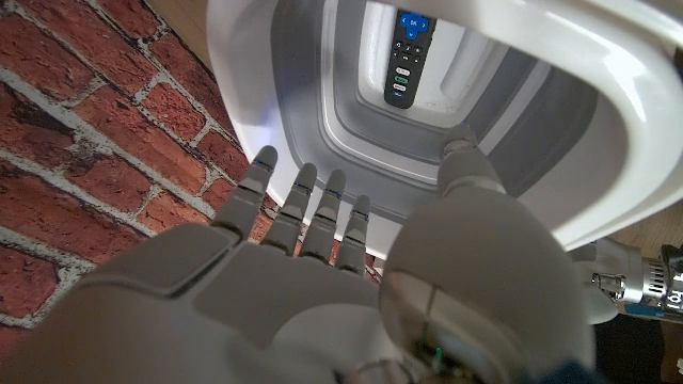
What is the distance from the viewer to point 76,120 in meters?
0.325

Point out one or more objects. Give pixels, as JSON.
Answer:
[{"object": "black TV remote", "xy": [409, 56]}]

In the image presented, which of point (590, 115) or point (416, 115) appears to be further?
point (416, 115)

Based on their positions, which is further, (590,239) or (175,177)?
(175,177)

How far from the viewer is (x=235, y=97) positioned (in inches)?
6.24

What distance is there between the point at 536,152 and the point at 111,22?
55.0 cm

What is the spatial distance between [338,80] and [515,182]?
0.661 feet

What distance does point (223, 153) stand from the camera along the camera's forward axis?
0.459m

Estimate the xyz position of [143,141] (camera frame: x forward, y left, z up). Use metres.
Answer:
(0.375, 0.319, 0.086)

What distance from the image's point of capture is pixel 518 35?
3.10 inches

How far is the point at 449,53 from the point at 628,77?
22.2 centimetres

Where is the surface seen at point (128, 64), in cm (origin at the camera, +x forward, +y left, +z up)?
(36.2, 33.1, 19.1)

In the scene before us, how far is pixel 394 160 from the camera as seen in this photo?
0.949 ft

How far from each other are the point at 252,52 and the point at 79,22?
377 millimetres

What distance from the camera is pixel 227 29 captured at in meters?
0.122

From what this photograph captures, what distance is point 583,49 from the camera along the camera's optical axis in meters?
0.075

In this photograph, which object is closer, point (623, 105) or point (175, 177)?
point (623, 105)

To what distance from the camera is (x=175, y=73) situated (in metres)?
0.403
